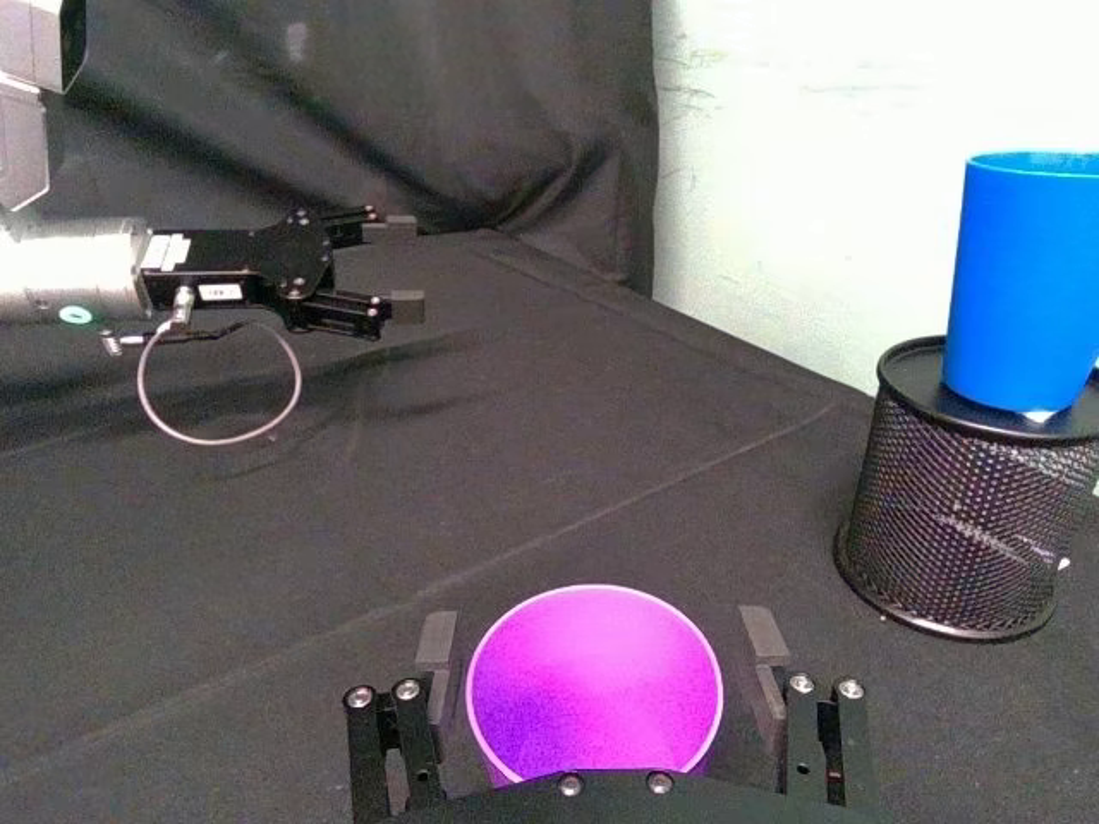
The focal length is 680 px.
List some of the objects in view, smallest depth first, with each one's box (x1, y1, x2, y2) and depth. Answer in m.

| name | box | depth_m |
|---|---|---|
| blue plastic cup | [943, 151, 1099, 414] | 0.225 |
| black mesh basket | [836, 338, 1099, 640] | 0.248 |

